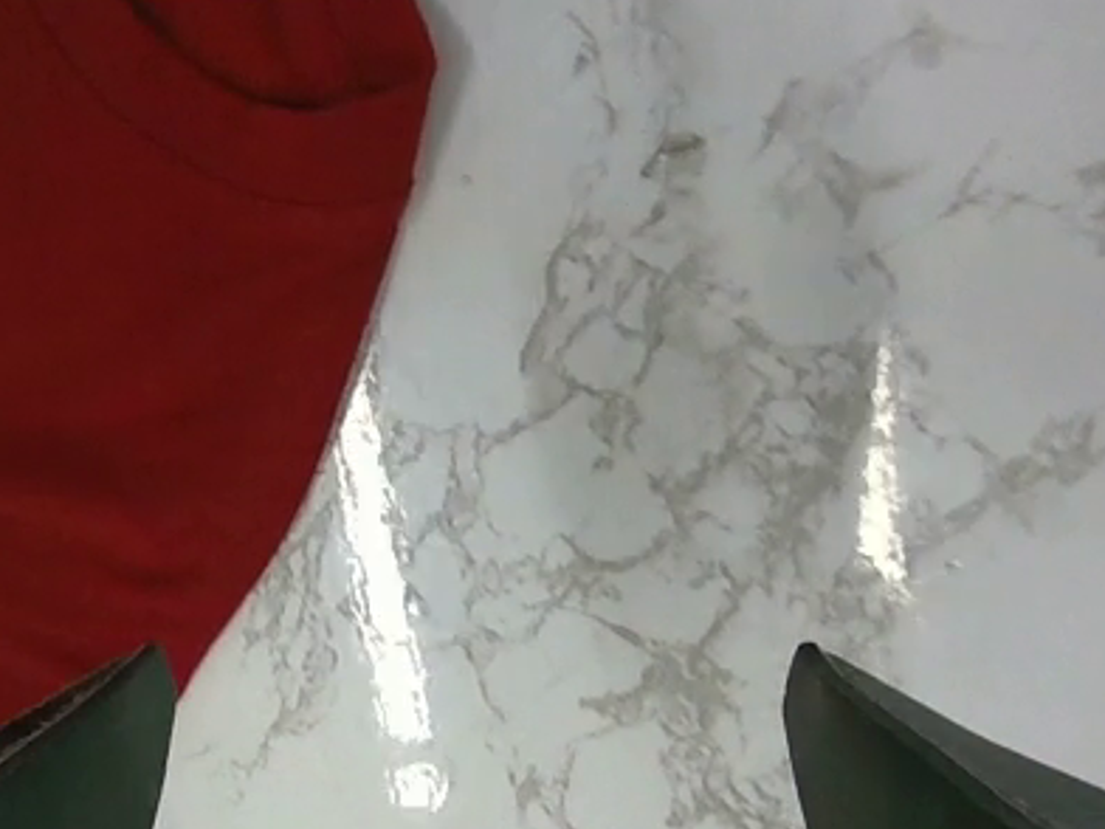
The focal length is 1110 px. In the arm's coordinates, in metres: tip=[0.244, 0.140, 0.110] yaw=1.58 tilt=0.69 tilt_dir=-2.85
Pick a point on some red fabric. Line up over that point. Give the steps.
Red fabric: at (1, 153)
Going straight down, the gripper lands at: (577, 530)
Gap right in the image ≈ -0.126 m
Gap up in the image ≈ 0.082 m
Image right, in the arm's axes = (cos(yaw), sin(yaw)) = (cos(1.58), sin(1.58)) = (-0.009, 1.000)
Image up, in the arm's axes = (-sin(yaw), cos(yaw)) = (-1.000, -0.009)
Move = gap right · image right + gap up · image up = -0.126 · (-0.009, 1.000) + 0.082 · (-1.000, -0.009) = (-0.081, -0.127) m
Goal = tip + move = (0.244, 0.140) + (-0.081, -0.127) = (0.163, 0.013) m
Distance to move = √((-0.081)² + (-0.127)²) = 0.151 m
Lined up before the move (within 0.02 m)? 0.151 ≥ 0.02, so no
